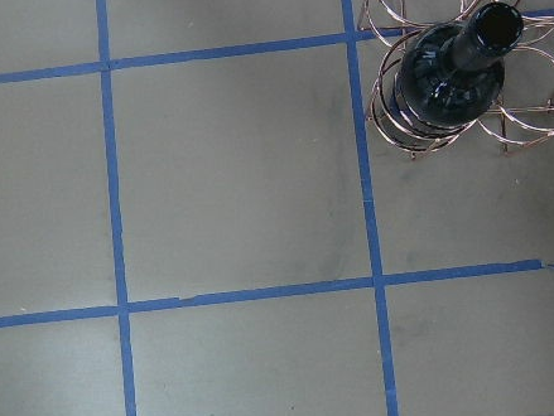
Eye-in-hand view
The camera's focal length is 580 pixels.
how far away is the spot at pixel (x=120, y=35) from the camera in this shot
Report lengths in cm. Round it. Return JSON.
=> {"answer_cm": 58}
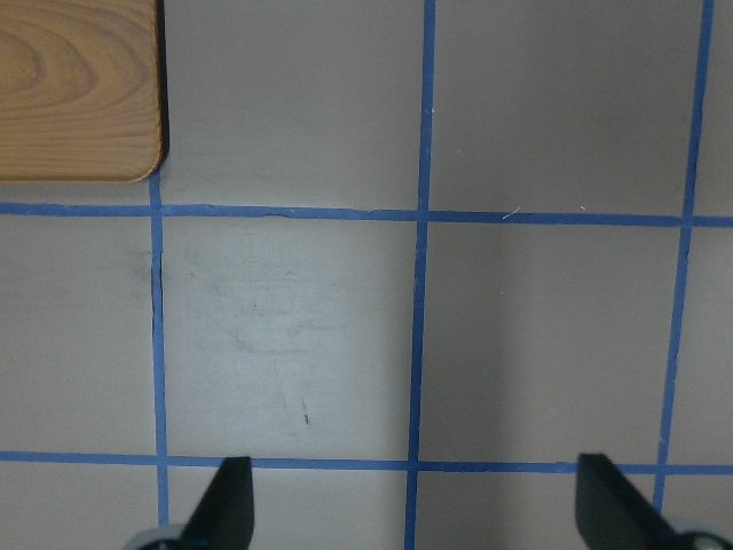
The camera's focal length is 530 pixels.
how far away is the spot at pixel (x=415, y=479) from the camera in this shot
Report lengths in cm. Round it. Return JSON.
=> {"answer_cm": 51}
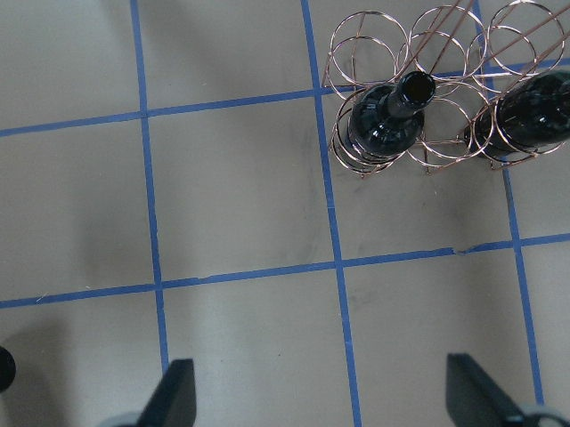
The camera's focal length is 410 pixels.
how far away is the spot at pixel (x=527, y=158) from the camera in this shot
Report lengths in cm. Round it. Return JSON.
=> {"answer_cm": 46}
